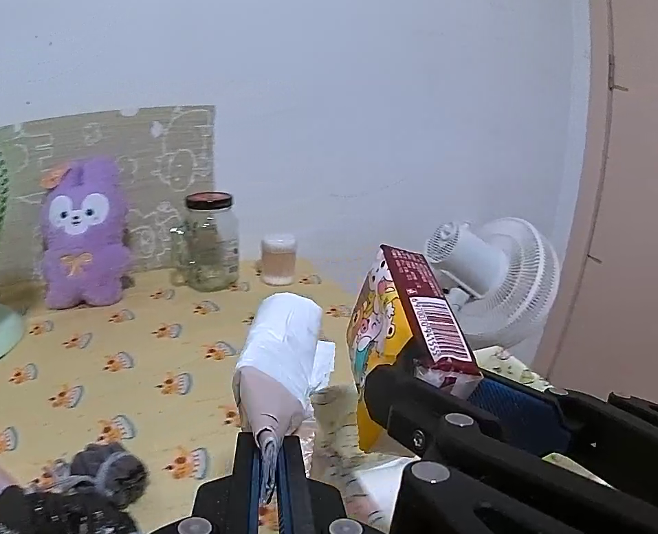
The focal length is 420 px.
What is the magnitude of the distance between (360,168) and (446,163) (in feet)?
0.734

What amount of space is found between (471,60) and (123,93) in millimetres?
716

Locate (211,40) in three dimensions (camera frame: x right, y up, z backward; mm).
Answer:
(-173, 379, -604)

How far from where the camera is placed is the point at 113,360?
426 millimetres

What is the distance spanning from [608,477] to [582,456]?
12mm

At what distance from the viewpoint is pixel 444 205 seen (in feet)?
3.084

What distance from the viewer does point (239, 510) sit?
0.247ft

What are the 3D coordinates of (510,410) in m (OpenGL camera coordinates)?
(0.057, -0.041, -0.117)

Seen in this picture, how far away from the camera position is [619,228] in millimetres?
990

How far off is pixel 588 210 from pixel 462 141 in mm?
510

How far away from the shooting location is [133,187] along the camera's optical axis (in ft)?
2.058

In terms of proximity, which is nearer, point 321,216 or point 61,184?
point 61,184

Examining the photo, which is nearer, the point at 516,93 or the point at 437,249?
the point at 437,249

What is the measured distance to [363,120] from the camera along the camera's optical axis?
77.9 centimetres

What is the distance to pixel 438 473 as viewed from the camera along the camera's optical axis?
0.067 m

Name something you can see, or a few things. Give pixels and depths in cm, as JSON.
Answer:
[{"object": "white plastic-wrapped roll", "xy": [282, 350], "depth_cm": 14.2}]

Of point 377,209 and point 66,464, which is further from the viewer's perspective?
point 377,209

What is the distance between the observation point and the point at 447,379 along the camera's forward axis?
12.5cm
